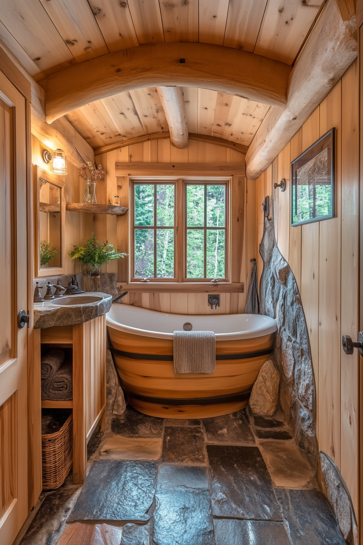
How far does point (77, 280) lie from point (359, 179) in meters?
2.42

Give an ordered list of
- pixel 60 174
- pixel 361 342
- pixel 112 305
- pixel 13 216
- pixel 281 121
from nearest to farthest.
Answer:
pixel 361 342 < pixel 13 216 < pixel 281 121 < pixel 60 174 < pixel 112 305

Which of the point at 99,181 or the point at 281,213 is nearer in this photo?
the point at 281,213

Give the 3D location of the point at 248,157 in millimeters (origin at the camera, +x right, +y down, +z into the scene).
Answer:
(676, -1163, 2855)

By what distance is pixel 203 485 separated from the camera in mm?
1526

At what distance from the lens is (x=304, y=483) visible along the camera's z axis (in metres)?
1.54

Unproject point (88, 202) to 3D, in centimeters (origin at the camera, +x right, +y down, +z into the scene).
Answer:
(-88, -66, 267)

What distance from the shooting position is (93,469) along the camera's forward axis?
1.65 meters

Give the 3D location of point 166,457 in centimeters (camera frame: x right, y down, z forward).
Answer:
(-9, 114, 175)

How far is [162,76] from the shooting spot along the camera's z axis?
5.48ft

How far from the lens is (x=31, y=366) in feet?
4.53

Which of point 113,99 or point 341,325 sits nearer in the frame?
point 341,325

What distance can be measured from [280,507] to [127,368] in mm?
1273

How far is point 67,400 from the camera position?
5.13 ft

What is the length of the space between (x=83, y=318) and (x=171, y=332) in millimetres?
1639

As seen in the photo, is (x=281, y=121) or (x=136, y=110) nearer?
(x=281, y=121)

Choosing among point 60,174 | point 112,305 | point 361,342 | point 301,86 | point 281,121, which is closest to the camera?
point 361,342

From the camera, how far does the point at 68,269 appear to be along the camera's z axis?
8.46ft

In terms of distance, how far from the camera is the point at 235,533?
1265 millimetres

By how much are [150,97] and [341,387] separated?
242 cm

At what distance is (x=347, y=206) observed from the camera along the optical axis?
125 centimetres

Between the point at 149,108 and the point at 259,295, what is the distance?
207cm

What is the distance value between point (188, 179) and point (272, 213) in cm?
106
